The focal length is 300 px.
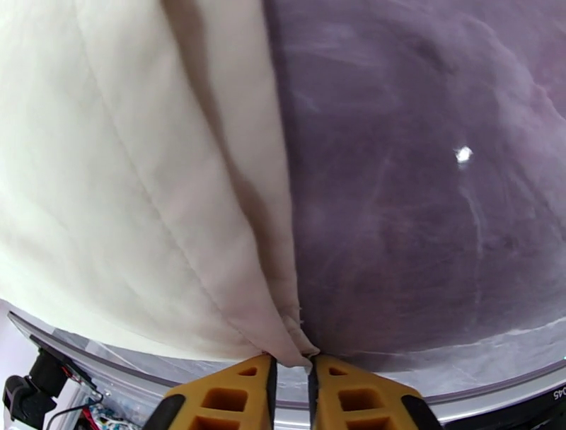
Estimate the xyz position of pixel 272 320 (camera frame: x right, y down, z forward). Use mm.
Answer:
(-5, 26, 72)

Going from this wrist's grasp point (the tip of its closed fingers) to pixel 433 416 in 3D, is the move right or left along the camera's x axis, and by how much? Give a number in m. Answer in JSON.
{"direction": "right", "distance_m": 0.031}

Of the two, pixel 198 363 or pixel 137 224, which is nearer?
pixel 137 224

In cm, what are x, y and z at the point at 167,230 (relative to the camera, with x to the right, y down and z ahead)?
(-2.7, 0.3, 6.0)

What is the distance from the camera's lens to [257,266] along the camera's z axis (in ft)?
0.201

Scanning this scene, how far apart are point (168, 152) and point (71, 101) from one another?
0.029m

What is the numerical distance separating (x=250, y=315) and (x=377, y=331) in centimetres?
3.4

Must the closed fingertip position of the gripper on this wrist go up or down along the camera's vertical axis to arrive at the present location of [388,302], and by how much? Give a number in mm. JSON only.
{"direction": "up", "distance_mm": 28}

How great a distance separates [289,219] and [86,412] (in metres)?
0.885

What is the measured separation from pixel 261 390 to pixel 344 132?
0.063 m

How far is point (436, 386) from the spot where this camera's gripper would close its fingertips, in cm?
5.7

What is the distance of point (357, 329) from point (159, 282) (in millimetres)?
54

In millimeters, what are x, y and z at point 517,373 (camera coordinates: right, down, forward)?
(95, 66, 81)

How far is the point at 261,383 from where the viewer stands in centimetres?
6.9

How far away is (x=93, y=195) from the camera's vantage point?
0.198 ft

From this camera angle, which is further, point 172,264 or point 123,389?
point 123,389

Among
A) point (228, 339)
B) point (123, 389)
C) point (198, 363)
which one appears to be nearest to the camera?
point (228, 339)

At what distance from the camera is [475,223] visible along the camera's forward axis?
0.050 meters

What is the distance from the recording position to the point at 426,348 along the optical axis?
76mm

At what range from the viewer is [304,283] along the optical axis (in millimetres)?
68

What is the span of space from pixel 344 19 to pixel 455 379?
0.382ft

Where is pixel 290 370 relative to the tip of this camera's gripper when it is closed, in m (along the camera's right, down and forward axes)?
(-0.003, 0.007, 0.008)

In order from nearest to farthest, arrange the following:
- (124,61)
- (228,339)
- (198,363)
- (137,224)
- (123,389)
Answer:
(124,61), (137,224), (228,339), (198,363), (123,389)

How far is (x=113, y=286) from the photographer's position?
8.1 centimetres

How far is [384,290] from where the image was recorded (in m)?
0.064

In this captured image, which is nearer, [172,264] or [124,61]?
[124,61]

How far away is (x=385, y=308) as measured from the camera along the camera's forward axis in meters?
0.068
